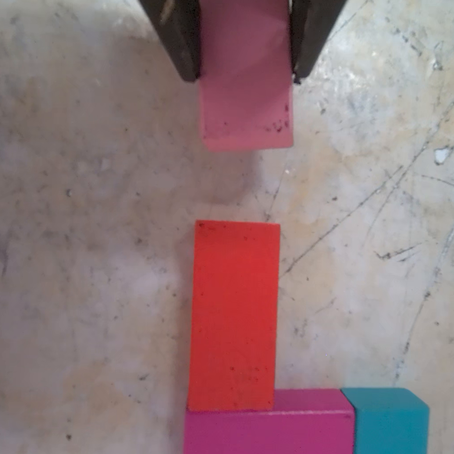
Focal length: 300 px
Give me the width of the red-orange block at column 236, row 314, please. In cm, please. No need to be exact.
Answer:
Something like 3 cm.
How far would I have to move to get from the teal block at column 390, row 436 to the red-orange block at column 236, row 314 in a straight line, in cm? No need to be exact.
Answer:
Close to 7 cm.
